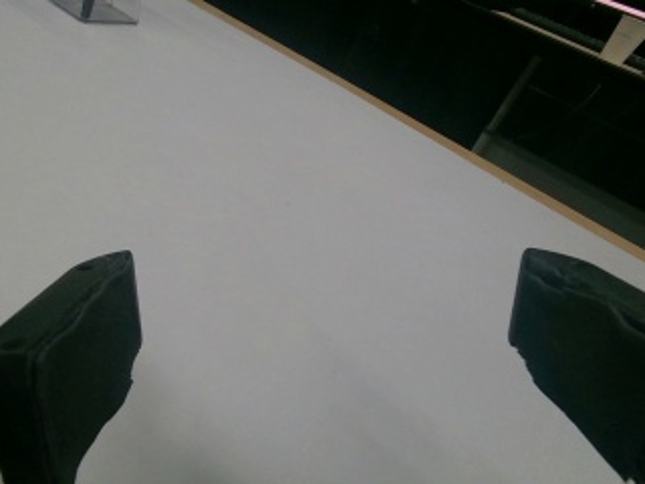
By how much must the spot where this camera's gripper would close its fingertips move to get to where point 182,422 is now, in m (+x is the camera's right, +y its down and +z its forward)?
(-0.044, 0.050, 0.022)

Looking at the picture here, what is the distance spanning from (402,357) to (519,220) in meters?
0.212

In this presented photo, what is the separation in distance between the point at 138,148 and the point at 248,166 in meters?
0.066

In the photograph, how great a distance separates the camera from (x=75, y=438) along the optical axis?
6.4cm

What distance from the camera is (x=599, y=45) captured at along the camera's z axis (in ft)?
4.189

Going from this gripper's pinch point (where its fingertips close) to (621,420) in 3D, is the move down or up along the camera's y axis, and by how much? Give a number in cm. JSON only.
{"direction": "down", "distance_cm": 2.1}

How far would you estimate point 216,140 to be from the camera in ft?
0.926

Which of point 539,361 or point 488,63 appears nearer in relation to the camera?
point 539,361

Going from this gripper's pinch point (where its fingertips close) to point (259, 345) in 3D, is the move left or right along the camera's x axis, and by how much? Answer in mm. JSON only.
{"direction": "left", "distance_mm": 25}

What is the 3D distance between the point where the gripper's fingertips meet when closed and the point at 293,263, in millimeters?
103

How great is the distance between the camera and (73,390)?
0.208 feet

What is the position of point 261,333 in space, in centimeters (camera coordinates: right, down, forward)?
(-2.5, 3.7, 17.4)

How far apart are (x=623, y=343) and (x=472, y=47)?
5.660ft

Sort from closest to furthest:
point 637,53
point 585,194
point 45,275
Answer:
1. point 45,275
2. point 637,53
3. point 585,194

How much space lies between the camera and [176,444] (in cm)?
12.9

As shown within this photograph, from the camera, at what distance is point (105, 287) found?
74 mm

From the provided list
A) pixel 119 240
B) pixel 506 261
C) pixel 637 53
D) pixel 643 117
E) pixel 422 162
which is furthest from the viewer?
pixel 643 117

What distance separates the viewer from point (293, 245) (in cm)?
22.5

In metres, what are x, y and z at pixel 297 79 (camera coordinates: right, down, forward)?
(-0.026, -0.161, 0.434)

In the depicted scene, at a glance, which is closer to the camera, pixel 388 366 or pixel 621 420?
pixel 621 420

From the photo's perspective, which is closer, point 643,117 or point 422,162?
point 422,162

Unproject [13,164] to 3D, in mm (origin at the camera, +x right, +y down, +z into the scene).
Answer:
(-145, -36, 193)

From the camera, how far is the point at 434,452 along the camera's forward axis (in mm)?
163

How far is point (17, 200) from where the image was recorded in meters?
0.177

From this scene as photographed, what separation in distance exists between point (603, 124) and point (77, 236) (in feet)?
5.613

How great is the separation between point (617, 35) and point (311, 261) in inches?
49.24
